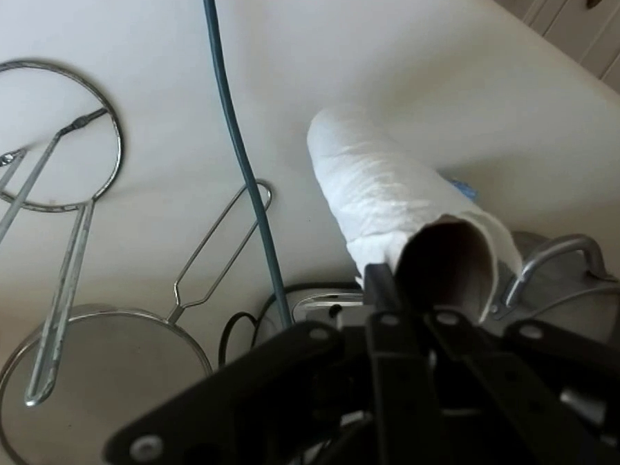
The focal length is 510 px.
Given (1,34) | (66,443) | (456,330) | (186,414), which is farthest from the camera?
(66,443)

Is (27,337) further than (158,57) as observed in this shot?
Yes

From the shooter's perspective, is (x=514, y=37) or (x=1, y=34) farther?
(x=514, y=37)

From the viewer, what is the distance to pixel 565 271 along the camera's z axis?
483 millimetres

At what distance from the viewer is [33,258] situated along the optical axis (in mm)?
451

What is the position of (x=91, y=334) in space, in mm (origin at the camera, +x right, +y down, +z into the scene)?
(-211, 98, 484)

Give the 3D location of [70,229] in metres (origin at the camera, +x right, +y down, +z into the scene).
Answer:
(-0.213, -0.002, 0.448)

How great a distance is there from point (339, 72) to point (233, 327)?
0.921 feet

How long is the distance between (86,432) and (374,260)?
478 millimetres

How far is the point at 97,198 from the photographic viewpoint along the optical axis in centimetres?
44.0

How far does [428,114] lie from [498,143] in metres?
0.09

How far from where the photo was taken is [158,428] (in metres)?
0.09

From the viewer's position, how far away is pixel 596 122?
1.762ft

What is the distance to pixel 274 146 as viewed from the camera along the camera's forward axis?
1.517ft

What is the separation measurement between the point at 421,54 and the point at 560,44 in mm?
515

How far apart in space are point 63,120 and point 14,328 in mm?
215

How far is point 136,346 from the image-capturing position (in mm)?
511

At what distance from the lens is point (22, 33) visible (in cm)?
36.9

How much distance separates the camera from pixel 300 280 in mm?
542

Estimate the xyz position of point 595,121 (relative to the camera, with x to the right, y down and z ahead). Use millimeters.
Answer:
(296, -115, 536)

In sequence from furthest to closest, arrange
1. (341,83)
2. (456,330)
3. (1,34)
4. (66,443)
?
(66,443) > (341,83) > (1,34) > (456,330)

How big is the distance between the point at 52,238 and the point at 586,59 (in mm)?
795

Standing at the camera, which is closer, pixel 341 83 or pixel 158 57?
pixel 158 57
